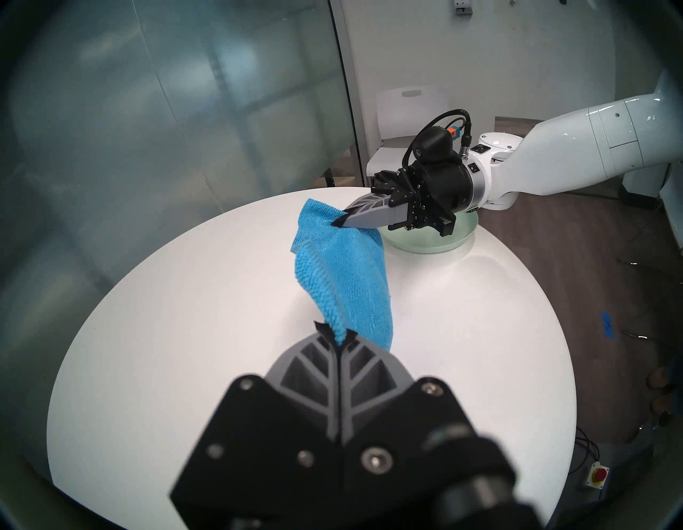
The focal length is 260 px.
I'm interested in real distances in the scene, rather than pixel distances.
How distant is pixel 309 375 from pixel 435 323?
0.286 meters

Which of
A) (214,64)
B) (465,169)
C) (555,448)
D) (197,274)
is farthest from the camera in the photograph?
(214,64)

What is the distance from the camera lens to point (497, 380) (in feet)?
0.872

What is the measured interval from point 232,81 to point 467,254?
1.041 m

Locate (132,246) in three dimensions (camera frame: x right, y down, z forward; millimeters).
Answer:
(-611, -50, 695)

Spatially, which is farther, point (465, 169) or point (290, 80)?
point (290, 80)

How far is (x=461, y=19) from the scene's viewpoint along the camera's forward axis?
1.307m

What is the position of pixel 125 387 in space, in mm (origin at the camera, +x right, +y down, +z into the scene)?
(-340, 196, 348)

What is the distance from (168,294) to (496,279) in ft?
1.991

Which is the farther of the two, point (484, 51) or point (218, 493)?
point (484, 51)

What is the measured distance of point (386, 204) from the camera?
296 millimetres

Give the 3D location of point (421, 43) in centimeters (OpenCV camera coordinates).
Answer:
(52.5, -141.4, 145.4)

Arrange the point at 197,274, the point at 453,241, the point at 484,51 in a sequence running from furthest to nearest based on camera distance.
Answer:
the point at 484,51 > the point at 197,274 > the point at 453,241

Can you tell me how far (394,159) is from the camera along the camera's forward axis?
155.4 cm

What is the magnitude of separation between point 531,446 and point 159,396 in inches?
18.22

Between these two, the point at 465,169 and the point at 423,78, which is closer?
the point at 465,169

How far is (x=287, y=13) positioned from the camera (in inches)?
42.33

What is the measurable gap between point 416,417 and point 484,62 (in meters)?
2.144

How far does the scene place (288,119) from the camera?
1227 mm

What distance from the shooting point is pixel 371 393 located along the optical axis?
0.090 m

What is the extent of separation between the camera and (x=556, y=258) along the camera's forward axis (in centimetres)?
129.1

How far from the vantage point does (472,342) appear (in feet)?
1.006

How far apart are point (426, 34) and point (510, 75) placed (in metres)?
0.630
